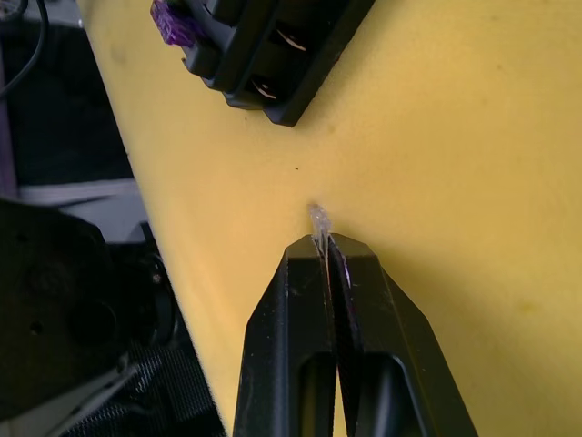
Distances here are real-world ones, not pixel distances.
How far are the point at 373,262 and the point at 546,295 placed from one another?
0.03 meters

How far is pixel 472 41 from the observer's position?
7.4cm

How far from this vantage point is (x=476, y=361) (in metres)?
0.08

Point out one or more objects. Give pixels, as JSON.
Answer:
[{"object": "clear fuse", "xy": [318, 221]}]

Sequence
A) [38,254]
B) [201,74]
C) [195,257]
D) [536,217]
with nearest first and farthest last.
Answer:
[536,217]
[201,74]
[195,257]
[38,254]

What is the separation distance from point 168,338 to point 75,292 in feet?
0.26

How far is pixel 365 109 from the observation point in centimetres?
9.2

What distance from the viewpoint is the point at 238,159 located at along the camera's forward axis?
0.430 ft

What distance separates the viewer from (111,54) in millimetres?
229

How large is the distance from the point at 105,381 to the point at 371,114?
0.22 metres

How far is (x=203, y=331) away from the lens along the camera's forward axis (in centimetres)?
16.1

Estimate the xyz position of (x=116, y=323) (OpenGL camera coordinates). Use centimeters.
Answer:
(-11.2, -6.9, -22.6)

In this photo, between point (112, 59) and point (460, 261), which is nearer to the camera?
point (460, 261)

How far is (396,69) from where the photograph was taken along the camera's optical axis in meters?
0.09

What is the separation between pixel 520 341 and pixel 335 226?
51mm

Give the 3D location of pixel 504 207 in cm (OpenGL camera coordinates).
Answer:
(4.3, 0.2, -7.2)

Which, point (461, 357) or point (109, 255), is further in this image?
point (109, 255)

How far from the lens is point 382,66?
0.290 ft
